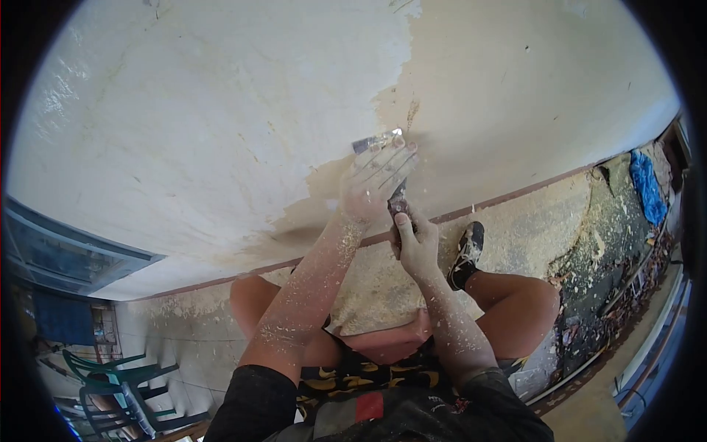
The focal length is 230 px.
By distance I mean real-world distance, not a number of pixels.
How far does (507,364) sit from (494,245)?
0.543 metres

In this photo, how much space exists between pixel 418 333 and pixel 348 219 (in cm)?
41.1

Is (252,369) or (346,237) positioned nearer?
(252,369)

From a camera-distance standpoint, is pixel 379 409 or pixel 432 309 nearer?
pixel 379 409

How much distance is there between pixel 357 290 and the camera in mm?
812

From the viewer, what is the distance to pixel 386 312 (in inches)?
30.19

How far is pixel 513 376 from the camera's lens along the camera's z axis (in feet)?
1.894

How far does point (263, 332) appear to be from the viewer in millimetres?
259

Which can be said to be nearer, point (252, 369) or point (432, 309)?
point (252, 369)

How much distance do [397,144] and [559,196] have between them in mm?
979

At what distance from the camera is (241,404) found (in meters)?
0.159

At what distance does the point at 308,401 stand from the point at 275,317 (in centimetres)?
26.3

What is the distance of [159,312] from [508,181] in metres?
1.963

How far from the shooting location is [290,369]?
0.750 feet

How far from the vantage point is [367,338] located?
59.3cm

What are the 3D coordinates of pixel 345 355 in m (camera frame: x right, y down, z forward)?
(-0.019, 0.300, 0.445)

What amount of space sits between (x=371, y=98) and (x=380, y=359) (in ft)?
1.931

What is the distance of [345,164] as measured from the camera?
0.998 feet

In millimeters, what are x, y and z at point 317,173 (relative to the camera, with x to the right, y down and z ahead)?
(-51, -69, 311)

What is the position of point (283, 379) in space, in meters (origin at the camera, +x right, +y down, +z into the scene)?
(-0.081, 0.181, 0.205)

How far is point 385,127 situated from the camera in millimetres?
250
